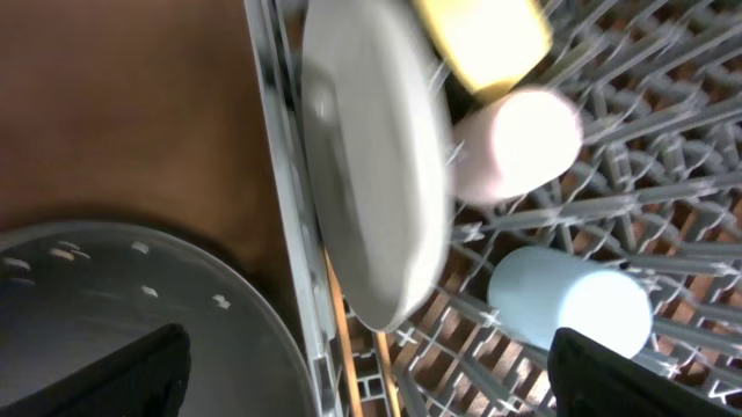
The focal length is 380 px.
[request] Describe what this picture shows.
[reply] A close-up from above shows a metal wire rack holding a white rounded item and pink, light blue and yellow items, beside a dark round object on a brown surface, with dark gripper tips at the bottom edge.
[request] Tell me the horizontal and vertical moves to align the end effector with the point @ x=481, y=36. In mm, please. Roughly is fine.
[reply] 67 to the right, then 71 up
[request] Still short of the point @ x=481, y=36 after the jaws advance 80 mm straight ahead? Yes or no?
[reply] yes
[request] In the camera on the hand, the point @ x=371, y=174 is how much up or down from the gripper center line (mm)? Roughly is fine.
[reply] 14 up
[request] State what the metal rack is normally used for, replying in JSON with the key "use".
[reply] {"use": "holding dishes and utensils while they drain and dry"}
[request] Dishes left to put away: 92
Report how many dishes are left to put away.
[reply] 92 dishes
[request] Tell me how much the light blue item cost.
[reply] I can't tell its price from a photo.
